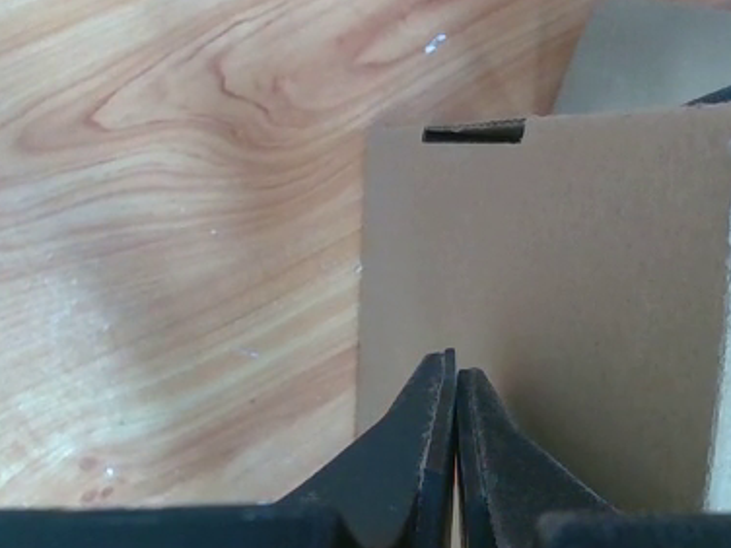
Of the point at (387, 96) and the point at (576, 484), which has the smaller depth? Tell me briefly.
The point at (576, 484), by the look of it.
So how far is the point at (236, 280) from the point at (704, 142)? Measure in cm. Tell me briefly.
Somewhere around 18.8 centimeters.
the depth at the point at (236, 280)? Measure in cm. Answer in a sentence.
It's 25.7 centimeters away.
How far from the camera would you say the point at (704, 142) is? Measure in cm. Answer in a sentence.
It's roughly 8.9 centimeters from the lens.
